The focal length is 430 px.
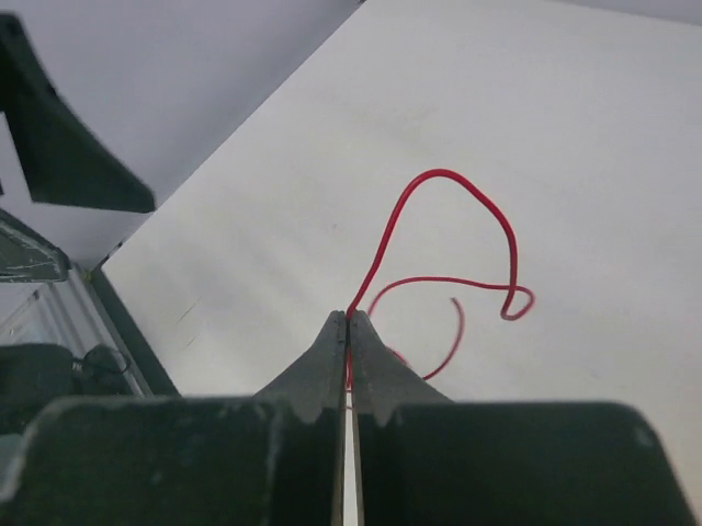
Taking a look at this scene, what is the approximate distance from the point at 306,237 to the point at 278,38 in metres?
0.42

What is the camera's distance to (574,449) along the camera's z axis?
31 millimetres

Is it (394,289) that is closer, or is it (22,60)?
(22,60)

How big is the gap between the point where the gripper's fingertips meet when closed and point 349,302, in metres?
0.33

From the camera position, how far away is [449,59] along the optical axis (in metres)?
0.60

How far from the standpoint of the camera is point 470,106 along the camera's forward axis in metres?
0.54

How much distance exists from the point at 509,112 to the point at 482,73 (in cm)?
8.3

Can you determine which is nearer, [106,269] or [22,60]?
[22,60]

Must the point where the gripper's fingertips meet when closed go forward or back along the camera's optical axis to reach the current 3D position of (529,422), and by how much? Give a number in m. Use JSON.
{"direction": "back", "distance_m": 0.117}

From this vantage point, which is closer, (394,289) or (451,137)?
(394,289)

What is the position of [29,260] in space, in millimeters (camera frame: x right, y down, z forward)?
(-133, -4, 174)

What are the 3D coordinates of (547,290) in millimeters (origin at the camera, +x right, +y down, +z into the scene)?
(185, 21, 404)

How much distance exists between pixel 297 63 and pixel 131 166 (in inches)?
13.83

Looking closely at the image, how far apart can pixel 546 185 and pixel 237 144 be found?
18.35 inches

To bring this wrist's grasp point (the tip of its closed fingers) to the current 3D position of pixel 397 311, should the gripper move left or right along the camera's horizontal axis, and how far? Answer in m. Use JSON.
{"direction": "right", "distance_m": 0.049}

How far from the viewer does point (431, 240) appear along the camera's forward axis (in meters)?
0.47

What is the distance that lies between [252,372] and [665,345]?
396 mm

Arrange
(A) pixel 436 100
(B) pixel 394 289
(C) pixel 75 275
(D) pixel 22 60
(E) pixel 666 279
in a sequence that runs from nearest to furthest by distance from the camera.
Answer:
(D) pixel 22 60 < (E) pixel 666 279 < (B) pixel 394 289 < (A) pixel 436 100 < (C) pixel 75 275

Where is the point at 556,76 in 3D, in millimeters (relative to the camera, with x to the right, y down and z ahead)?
(248, -234, 515)

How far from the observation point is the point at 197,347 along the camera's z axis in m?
0.52

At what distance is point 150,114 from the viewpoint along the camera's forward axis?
671mm

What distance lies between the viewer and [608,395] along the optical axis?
348mm

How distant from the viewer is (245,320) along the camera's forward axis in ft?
1.70

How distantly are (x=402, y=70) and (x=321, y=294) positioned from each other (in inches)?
14.13

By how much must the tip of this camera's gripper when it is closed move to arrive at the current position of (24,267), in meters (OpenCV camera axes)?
(-0.134, -0.018, 0.026)

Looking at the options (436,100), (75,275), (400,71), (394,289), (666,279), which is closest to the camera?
(666,279)

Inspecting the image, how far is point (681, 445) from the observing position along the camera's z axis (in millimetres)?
318
